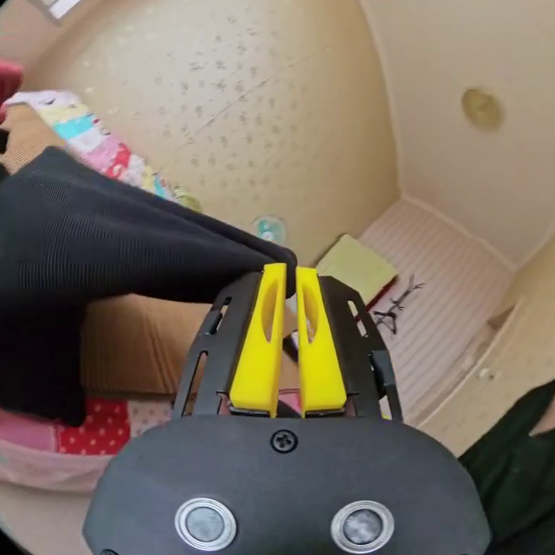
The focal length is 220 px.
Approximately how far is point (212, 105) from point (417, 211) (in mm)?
3936

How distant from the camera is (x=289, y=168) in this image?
96.96 inches

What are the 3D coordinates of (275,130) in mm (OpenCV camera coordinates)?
(-43, -1605, 2060)

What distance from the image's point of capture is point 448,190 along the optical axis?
109.16 inches

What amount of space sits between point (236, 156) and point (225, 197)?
477 millimetres

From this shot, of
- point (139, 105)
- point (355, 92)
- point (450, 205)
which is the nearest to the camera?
point (139, 105)

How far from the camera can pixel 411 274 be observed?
3327 mm

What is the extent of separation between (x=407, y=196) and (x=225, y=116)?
3.751m

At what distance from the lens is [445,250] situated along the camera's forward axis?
3.133 meters

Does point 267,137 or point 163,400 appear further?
point 267,137

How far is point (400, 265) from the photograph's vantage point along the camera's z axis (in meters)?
3.466

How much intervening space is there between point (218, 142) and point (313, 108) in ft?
3.879

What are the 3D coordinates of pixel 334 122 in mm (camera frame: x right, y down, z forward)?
(682, -1954, 2264)

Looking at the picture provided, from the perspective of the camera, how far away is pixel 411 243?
136.94 inches

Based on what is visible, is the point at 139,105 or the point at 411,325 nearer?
the point at 139,105

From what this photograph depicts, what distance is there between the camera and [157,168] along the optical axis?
1.765m

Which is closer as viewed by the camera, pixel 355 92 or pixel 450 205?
pixel 355 92

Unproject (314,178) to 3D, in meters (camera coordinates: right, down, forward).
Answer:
(0.489, -1.331, 2.732)

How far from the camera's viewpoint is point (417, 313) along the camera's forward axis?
3.081 metres

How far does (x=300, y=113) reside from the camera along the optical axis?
2.031 metres

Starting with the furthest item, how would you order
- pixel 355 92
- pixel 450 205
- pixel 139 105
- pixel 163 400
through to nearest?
1. pixel 450 205
2. pixel 355 92
3. pixel 139 105
4. pixel 163 400

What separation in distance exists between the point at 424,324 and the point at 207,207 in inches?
140.80

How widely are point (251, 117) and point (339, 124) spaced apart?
121.2cm
